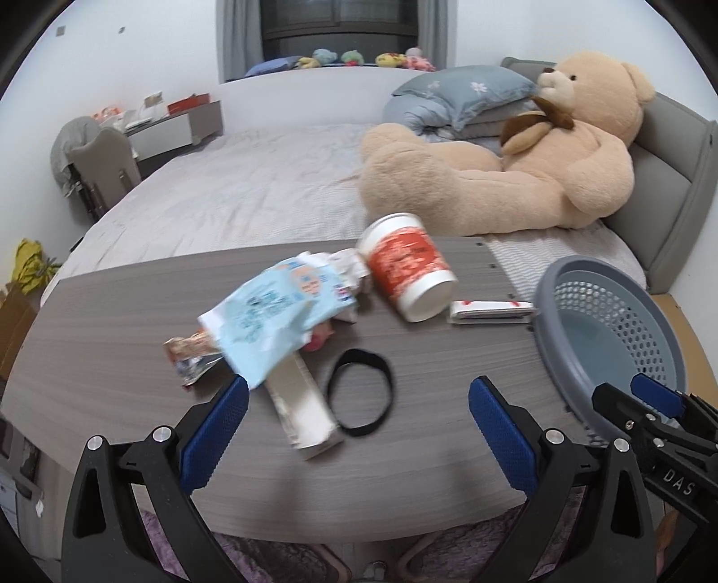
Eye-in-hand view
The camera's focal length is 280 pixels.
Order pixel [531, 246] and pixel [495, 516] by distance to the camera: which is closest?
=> pixel [495, 516]
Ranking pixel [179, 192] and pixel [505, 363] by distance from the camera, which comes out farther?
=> pixel [179, 192]
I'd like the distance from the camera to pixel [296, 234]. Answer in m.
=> 0.523
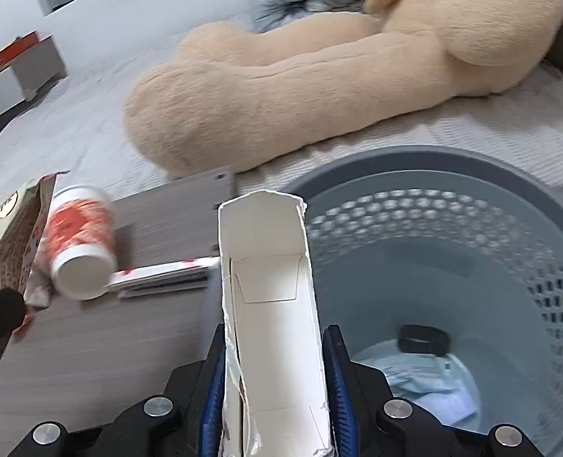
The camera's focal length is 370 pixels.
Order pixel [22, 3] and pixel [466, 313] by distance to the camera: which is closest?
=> pixel [466, 313]
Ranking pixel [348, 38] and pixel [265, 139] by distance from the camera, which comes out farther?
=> pixel [348, 38]
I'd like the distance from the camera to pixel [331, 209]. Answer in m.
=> 0.299
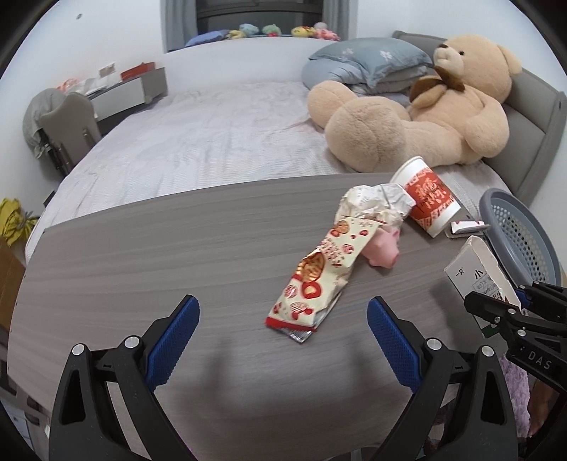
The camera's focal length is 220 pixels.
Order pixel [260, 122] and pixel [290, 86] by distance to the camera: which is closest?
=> pixel [260, 122]
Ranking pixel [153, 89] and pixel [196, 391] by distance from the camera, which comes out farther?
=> pixel [153, 89]
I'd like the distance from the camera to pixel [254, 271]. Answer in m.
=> 0.196
